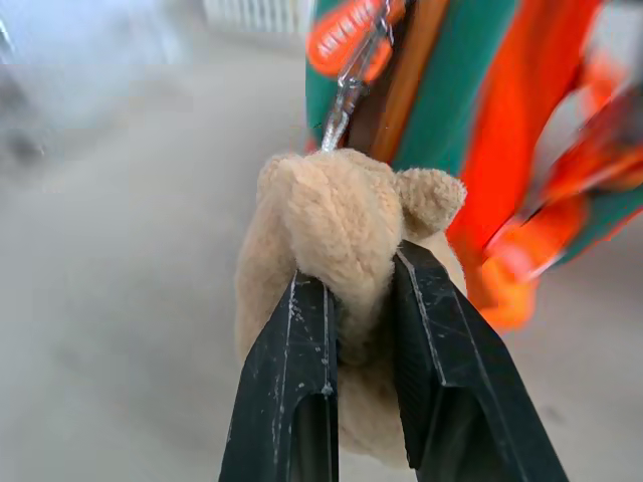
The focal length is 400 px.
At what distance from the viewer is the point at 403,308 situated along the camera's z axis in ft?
0.23

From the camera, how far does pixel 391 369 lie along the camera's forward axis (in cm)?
7.9

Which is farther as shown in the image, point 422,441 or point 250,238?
point 250,238

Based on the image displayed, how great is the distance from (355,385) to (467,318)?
2.8 cm

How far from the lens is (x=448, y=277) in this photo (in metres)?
0.07

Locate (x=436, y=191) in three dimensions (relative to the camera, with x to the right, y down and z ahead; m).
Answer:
(0.026, -0.012, 0.089)

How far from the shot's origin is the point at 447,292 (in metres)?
0.07

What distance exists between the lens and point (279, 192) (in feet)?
0.25

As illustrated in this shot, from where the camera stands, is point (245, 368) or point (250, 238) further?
point (250, 238)

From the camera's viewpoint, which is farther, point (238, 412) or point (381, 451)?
point (381, 451)

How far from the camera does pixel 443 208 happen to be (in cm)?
9.0

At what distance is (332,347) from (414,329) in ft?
0.05

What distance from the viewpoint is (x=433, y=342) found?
0.202 feet

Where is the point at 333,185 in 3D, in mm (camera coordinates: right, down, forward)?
(2, -11, 74)

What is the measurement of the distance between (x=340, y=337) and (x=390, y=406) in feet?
0.06

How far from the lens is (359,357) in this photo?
79 millimetres

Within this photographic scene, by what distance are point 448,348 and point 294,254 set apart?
0.03m

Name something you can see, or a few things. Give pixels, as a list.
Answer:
- metal clip [347, 86]
